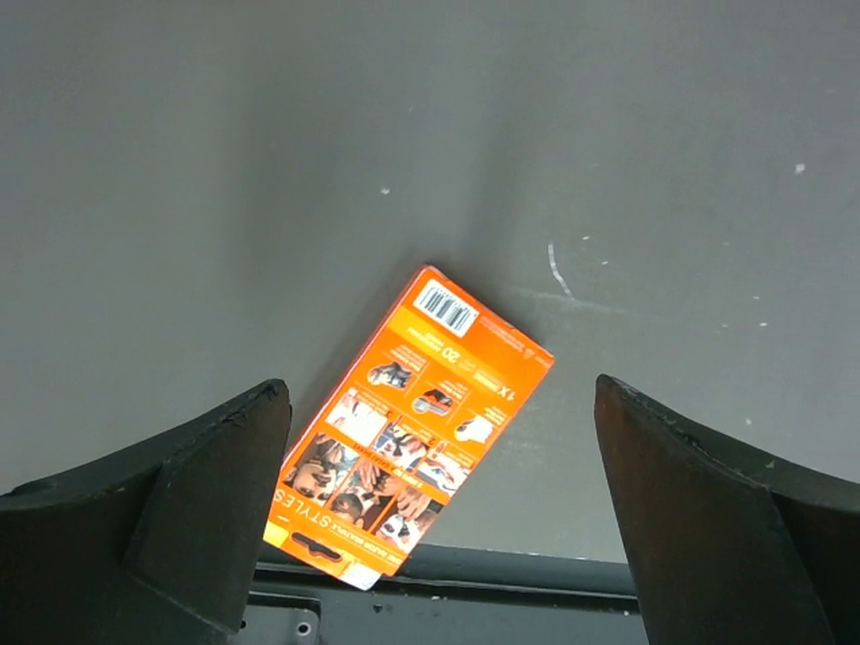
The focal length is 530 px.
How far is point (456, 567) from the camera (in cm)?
37.5
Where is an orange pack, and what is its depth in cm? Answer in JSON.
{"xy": [444, 375], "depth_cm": 31.1}
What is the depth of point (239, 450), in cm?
11.3
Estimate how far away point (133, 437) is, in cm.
31.8
